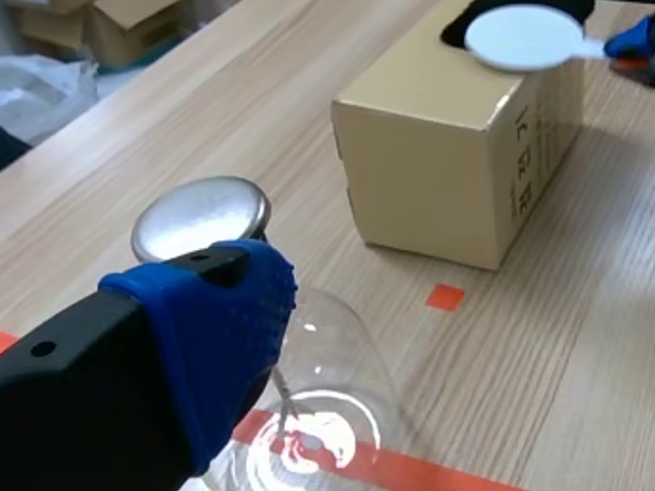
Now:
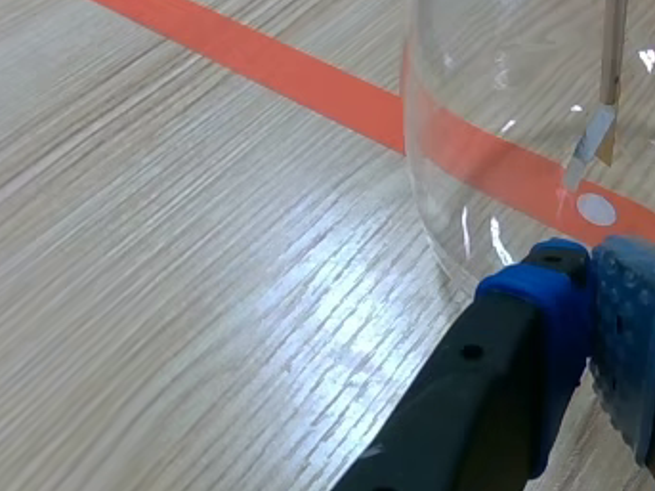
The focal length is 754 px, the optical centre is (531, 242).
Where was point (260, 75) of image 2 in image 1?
hidden
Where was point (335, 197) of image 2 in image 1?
hidden
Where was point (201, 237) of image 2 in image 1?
out of view
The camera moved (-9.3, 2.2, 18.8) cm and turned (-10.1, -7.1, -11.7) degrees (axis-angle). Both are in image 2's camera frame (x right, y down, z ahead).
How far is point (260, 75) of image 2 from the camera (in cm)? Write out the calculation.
Match in image 1: hidden, so can't triangulate
Estimated depth ≈ 25.1 cm
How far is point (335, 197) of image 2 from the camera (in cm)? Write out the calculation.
Match in image 1: hidden, so can't triangulate
Estimated depth ≈ 21.7 cm
